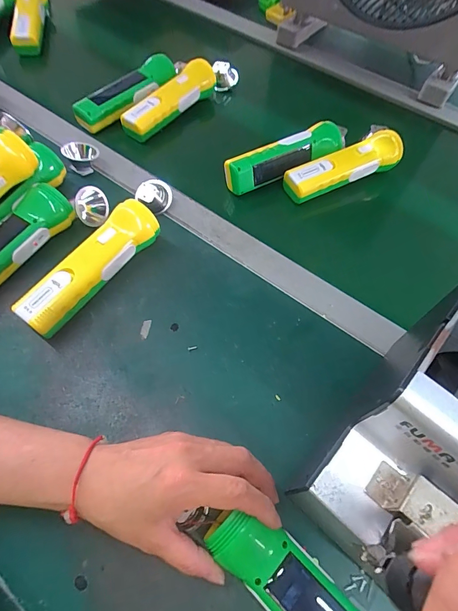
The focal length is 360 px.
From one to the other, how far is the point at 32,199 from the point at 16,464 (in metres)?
0.27

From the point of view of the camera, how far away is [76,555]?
0.27m

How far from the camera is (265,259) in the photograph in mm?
412

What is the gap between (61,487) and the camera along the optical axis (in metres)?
0.23

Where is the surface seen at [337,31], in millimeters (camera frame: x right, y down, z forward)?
(219, -551, 722)

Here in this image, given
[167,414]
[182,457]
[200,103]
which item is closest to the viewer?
[182,457]

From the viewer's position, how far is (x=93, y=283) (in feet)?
1.16

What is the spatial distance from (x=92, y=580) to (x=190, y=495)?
0.382ft

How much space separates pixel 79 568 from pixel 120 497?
0.09m

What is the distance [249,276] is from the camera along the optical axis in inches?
15.83

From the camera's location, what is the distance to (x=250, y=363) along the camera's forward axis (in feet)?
1.15

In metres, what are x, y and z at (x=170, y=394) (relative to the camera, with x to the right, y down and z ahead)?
(-0.054, 0.083, 0.334)

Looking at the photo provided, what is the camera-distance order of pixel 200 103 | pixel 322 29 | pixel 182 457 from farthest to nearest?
pixel 322 29
pixel 200 103
pixel 182 457

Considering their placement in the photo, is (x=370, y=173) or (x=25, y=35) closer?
(x=370, y=173)

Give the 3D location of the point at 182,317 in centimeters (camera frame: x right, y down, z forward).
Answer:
(-4.8, 1.2, 37.1)

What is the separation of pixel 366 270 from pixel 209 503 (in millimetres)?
825

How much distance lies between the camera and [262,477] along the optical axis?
255mm

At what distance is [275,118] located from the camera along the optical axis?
0.67m

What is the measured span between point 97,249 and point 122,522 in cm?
24.2

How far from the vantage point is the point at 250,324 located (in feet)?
1.22

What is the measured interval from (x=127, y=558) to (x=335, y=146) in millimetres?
506

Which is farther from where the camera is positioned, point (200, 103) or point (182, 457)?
point (200, 103)
